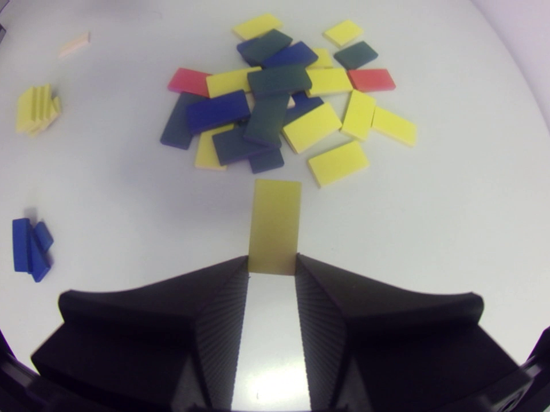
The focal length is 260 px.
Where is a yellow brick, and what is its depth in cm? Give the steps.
Pixel: (275, 210)
Opposite edges: (271, 273), (278, 181)
Size in pixels = sqrt((278 - 271)**2 + (273 - 181)**2) = 92 px
Physical size ~ 4.8 cm
Distance = focal length * physical size / size in pixels = 260 * 4.8 / 92 = 13.6 cm
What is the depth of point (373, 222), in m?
0.17
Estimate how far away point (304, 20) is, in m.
0.21
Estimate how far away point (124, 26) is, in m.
0.20
